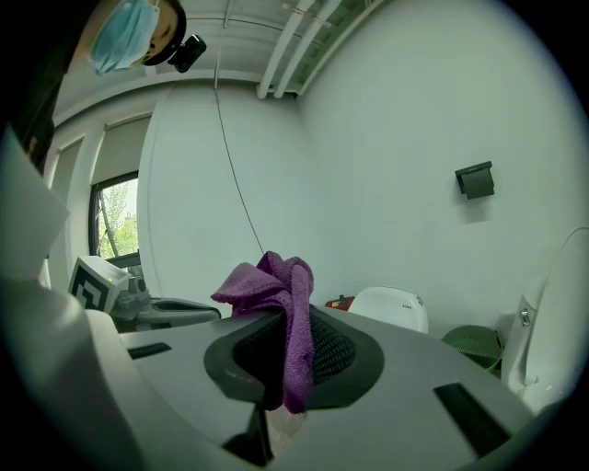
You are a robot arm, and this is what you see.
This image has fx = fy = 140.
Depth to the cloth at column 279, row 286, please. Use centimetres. roughly 10.4 centimetres
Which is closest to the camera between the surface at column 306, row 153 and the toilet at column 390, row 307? the toilet at column 390, row 307
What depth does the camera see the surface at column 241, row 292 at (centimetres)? roughly 9.8 centimetres
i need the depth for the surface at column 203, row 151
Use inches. roughly 34.6 inches
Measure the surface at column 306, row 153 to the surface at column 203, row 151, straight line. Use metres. roughly 0.954 metres
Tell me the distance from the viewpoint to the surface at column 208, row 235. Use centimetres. roughly 85.4 centimetres
